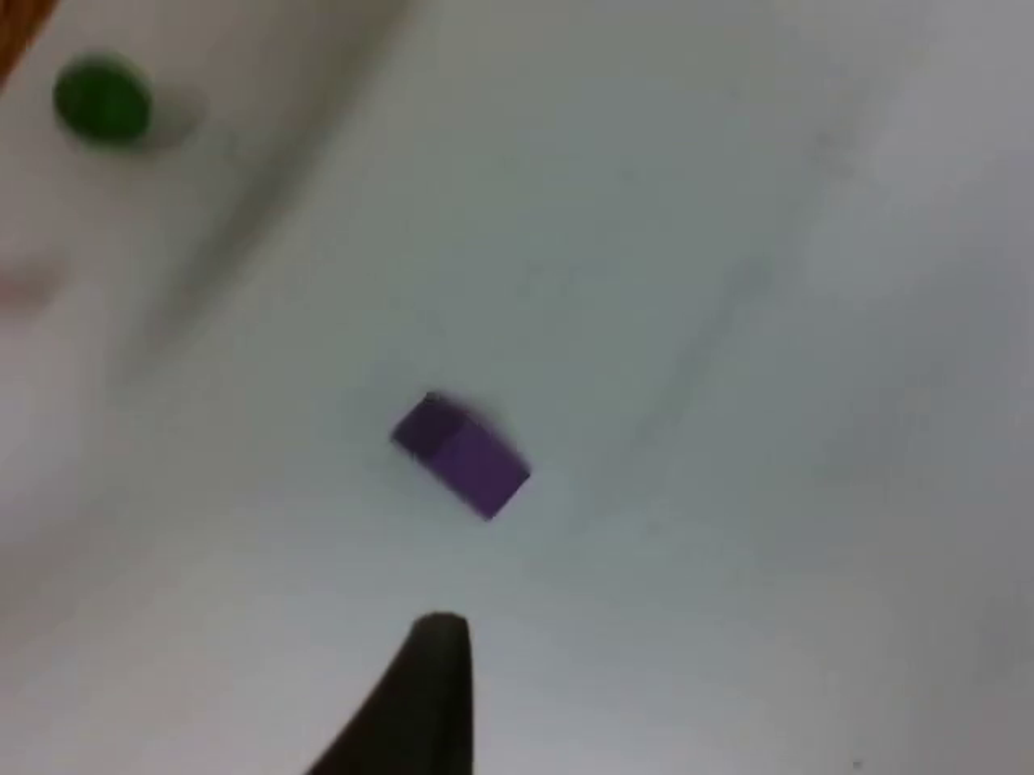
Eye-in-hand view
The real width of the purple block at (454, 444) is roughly 26 mm.
